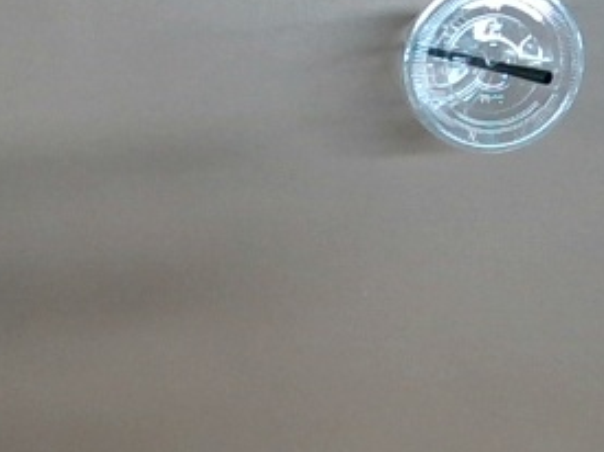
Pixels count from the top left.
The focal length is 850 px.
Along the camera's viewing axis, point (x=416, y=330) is 65.0 cm out.
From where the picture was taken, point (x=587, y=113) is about 61.8 cm away.
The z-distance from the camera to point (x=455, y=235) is 63.4 cm.
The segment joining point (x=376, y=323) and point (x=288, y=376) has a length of 7.8 cm.
